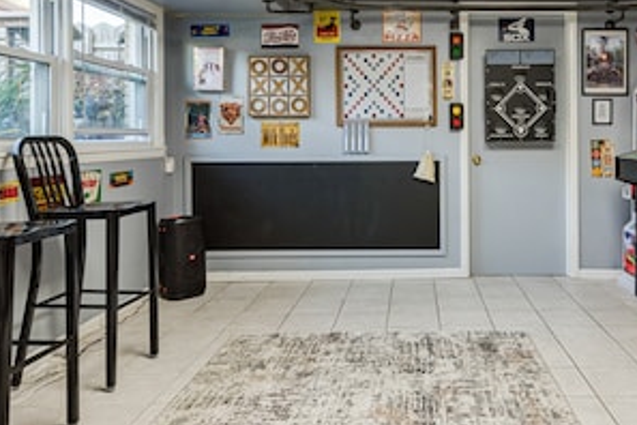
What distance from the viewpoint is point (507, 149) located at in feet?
16.2

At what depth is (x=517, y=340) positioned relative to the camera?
3514 mm

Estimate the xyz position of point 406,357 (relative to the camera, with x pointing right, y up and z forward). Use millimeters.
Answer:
(506, -772, 3375)

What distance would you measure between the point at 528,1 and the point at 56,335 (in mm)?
3877

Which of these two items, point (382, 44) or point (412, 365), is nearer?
point (412, 365)

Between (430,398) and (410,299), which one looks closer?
(430,398)

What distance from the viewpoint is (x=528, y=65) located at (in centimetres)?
474

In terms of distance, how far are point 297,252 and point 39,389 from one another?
2.31 m

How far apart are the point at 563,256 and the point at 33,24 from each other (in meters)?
4.18

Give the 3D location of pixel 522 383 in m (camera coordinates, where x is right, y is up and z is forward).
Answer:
(1.00, -0.82, 2.92)

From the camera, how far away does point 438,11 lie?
475 centimetres

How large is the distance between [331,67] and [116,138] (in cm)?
172

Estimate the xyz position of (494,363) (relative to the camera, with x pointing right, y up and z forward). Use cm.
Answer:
(94, -79, 318)

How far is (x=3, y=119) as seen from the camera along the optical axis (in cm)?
349

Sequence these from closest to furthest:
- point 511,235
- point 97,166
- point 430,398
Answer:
point 430,398, point 97,166, point 511,235

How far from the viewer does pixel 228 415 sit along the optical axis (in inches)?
113

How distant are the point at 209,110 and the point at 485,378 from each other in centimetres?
335

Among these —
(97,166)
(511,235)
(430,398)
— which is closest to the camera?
(430,398)

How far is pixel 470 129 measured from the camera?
4.95 meters

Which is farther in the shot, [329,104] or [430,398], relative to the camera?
[329,104]

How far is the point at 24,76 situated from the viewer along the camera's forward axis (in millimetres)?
3644

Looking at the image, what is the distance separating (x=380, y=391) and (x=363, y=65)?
9.55 feet

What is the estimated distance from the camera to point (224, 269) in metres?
5.46
